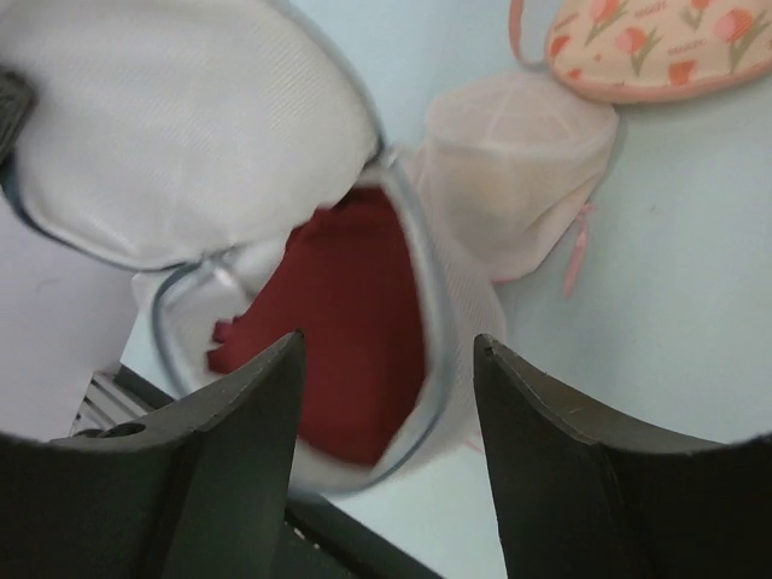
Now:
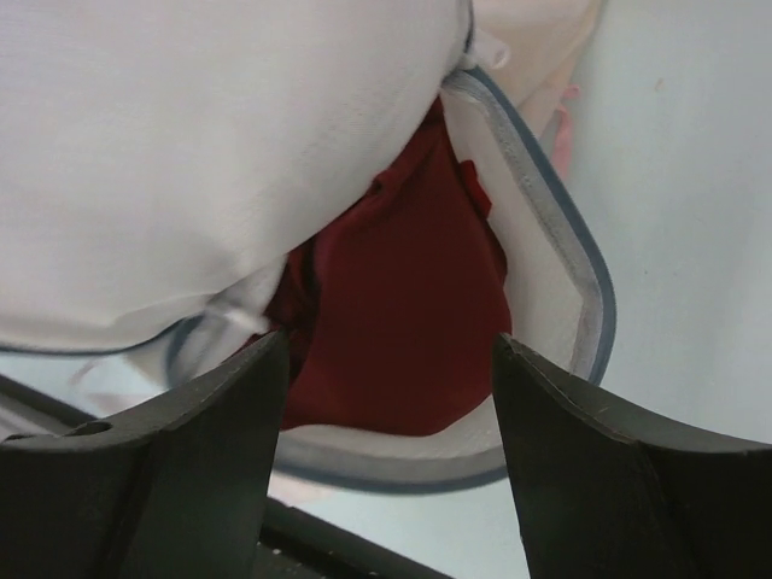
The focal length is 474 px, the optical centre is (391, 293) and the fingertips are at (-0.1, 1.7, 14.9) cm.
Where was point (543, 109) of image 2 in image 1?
[564, 217]
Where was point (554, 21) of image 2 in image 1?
[568, 159]
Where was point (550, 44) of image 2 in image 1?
[566, 174]
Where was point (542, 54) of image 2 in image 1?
[560, 180]
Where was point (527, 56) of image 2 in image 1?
[549, 180]
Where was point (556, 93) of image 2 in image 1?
[575, 208]
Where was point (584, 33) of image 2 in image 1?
[596, 169]
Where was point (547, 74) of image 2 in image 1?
[566, 193]
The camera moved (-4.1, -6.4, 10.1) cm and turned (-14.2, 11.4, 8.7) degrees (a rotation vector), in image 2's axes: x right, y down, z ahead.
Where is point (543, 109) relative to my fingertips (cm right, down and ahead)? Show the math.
In image 1: (564, 217)
Lens distortion: small
Corrected for the turn = (564, 217) rotated by (14.2, -11.4, -8.7) degrees = (450, 76)
Disparity in x = 450 − 543 = -93 px
Pixels from centre = 450 − 391 = 59 px
Depth = (focal length × move right − pixels from centre × move ahead) ÷ disparity = (474 × (-4.1) − 59 × 10.1) ÷ (-93) = (-1943.4 − 595.9) ÷ (-93) = -2539.3 ÷ (-93) = 27.3 cm
Right of the camera = (x − centre x) × depth ÷ focal length = (543 − 391) × 27.3 ÷ 474 = 8.8 cm
Down from the camera = (y − centre y) × depth ÷ focal length = (109 − 293) × 27.3 ÷ 474 = -10.6 cm
From the fingertips = (right, down, depth) − fingertips = (8.8, -10.6, 27.3) − (-0.1, 1.7, 14.9) = (8.9, -12.3, 12.4) cm
Would the fingertips close on that exact spot? no
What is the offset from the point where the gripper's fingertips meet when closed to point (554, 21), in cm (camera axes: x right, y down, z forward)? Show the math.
In image 1: (568, 159)
Lens distortion: small
Corrected for the turn = (568, 159) rotated by (14.2, -11.4, -8.7) degrees = (448, 10)
Disparity in x = 448 − 554 = -106 px
Pixels from centre = 448 − 391 = 57 px
Depth = (focal length × move right − pixels from centre × move ahead) ÷ disparity = (474 × (-4.1) − 57 × 10.1) ÷ (-106) = (-1943.4 − 575.7) ÷ (-106) = -2519.1 ÷ (-106) = 23.8 cm
Right of the camera ≈ 8.3 cm
Down from the camera ≈ -13.9 cm
From the fingertips = (right, down, depth) − fingertips = (8.3, -13.9, 23.8) − (-0.1, 1.7, 14.9) = (8.4, -15.6, 8.9) cm
Would the fingertips close on that exact spot? no
